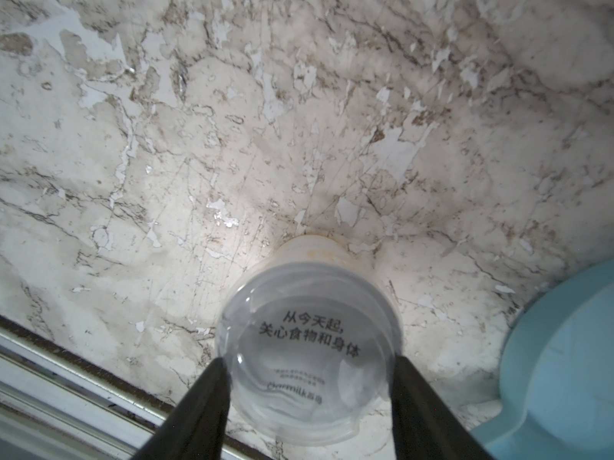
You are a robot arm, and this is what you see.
(1) Distance of the light blue plastic scoop located at [590, 358] from the lens?
A. 162 millimetres
B. 311 millimetres
Solution: A
(2) Distance of the point at [472, 314] from the lens?
A. 157 millimetres
B. 63 millimetres
C. 99 millimetres
Solution: A
(3) Distance of the point at [92, 301] from the lens?
A. 345 millimetres
B. 1569 millimetres
C. 162 millimetres
D. 736 millimetres
Solution: C
(4) Distance of the point at [320, 203] from the lens?
A. 140 millimetres
B. 97 millimetres
Solution: A
(5) Distance of the point at [350, 107] from the lens?
A. 209 millimetres
B. 76 millimetres
C. 126 millimetres
D. 45 millimetres
Solution: C
(6) Distance of the point at [468, 258] from the lens?
A. 46 millimetres
B. 83 millimetres
C. 147 millimetres
D. 263 millimetres
Solution: C
